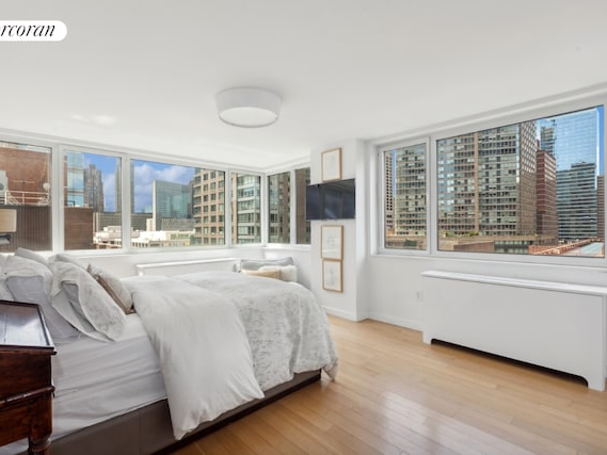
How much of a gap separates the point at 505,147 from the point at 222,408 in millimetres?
3516

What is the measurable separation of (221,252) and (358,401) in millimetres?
3714

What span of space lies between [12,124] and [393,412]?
14.8 feet

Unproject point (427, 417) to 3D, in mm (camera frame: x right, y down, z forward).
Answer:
(804, 1242, 2096)

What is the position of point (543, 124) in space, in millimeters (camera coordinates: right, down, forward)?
(2303, -995, 3130)

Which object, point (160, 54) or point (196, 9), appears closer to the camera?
point (196, 9)

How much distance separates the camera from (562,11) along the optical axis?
1.74 metres

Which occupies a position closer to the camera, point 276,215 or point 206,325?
point 206,325

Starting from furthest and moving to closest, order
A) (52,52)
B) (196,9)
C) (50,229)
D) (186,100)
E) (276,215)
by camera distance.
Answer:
(276,215) > (50,229) > (186,100) > (52,52) > (196,9)

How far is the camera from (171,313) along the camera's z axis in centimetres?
181

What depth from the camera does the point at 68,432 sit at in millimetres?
1402

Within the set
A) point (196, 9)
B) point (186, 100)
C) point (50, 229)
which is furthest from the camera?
point (50, 229)

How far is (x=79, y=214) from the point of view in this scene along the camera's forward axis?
13.2 ft

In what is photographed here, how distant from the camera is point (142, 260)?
14.5 feet

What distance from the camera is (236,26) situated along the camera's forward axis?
180 cm

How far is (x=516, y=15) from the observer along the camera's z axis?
1765 mm

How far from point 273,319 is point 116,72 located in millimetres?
2118

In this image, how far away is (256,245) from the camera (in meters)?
5.96

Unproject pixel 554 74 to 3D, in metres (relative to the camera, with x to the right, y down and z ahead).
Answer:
(1.88, -1.16, 2.46)

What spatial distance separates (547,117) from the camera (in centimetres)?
310

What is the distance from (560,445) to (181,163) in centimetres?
522

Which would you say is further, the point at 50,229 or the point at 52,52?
the point at 50,229

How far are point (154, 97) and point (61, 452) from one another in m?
2.52
